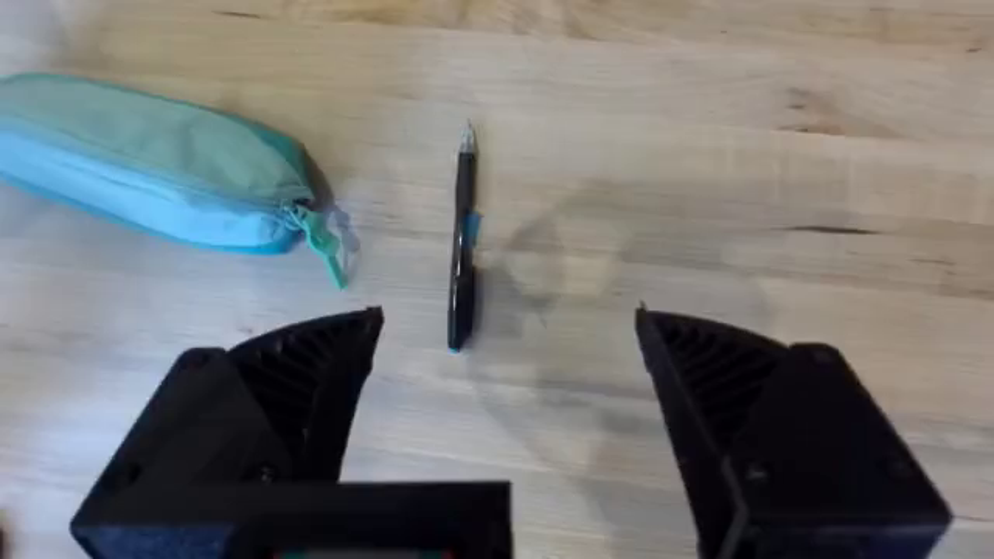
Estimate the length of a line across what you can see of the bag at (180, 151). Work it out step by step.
Physical size: about 7.7 cm
Endpoints: (157, 232), (194, 105)
Apparent size = sqrt((194 - 157)^2 + (232 - 105)^2) = 132 px
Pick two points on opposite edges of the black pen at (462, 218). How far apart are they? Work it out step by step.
Physical size: about 14.2 cm
Endpoints: (460, 348), (464, 131)
Apparent size = sqrt((464 - 460)^2 + (348 - 131)^2) = 217 px
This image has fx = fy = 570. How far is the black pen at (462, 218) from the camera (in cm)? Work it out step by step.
Distance = focal length * physical size / apparent size = 570 * 14.2 / 217 = 37.3 cm
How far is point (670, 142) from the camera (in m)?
0.36
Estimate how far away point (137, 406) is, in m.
0.40
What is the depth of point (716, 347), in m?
0.15
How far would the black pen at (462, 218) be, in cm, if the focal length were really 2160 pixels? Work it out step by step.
Distance = focal length * physical size / apparent size = 2160 * 14.2 / 217 = 141.3 cm
